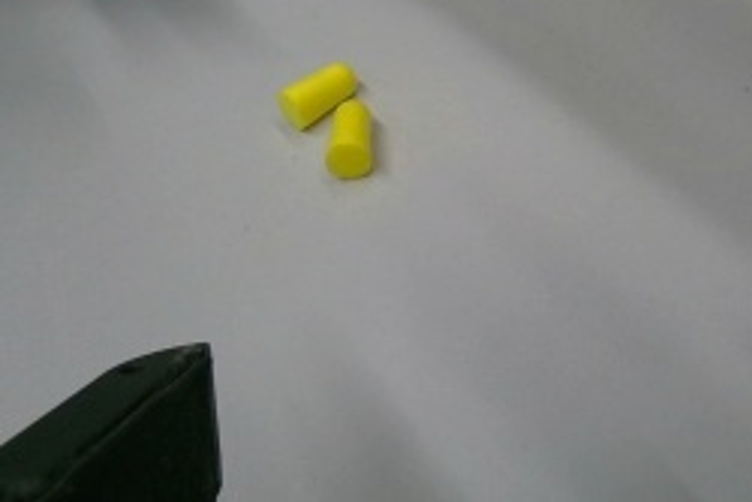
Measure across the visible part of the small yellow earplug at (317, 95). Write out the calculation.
Real size ≈ 2.4 cm
Edges: (284, 114), (353, 76)
Size in pixels = √((353 − 284)² + (114 − 76)²) = 79 px
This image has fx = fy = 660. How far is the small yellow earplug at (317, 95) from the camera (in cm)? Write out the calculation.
Distance = focal length × real size ÷ size in pixels = 660 × 2.4 ÷ 79 = 20.1 cm
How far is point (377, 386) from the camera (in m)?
0.15
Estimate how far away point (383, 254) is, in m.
0.17
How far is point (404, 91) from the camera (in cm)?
20.4
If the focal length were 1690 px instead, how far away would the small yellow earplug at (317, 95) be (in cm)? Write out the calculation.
Distance = focal length × real size ÷ size in pixels = 1690 × 2.4 ÷ 79 = 51.3 cm
